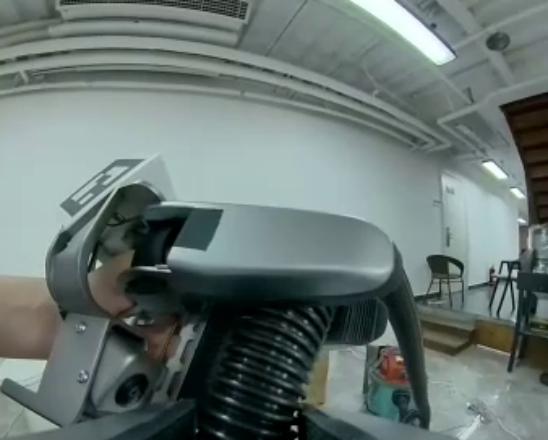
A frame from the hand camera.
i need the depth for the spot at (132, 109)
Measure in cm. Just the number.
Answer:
193.4
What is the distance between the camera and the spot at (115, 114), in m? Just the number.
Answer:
1.867
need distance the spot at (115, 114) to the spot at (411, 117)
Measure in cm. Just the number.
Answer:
309.5
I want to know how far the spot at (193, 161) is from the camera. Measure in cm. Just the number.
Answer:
209.4
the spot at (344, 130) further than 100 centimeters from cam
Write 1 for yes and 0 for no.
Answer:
1
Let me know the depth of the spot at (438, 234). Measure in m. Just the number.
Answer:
3.671
